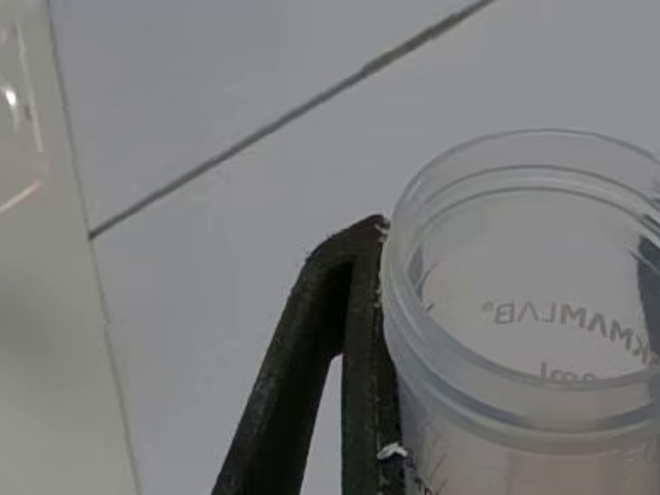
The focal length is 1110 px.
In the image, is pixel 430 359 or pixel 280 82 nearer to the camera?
pixel 430 359

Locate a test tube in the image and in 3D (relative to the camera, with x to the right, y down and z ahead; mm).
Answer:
[541, 437], at (19, 17, 96)

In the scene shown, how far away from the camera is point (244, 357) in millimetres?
449

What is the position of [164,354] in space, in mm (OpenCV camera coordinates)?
(-68, 45, 473)

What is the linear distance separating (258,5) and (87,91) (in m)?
0.101

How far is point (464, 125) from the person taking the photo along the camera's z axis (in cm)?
41.6

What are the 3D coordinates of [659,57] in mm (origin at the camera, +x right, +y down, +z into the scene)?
(114, -66, 378)

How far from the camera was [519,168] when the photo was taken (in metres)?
0.118

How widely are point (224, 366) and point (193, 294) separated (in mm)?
36

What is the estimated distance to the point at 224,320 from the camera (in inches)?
18.09

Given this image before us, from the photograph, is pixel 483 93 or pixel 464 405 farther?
pixel 483 93

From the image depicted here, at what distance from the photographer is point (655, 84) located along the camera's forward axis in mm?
377

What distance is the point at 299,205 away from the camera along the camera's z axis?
451mm

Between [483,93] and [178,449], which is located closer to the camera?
[483,93]

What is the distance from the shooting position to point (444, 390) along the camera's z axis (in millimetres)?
98

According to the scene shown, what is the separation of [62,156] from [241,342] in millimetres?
138

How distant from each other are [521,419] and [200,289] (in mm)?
381

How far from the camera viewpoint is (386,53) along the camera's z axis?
44.4cm
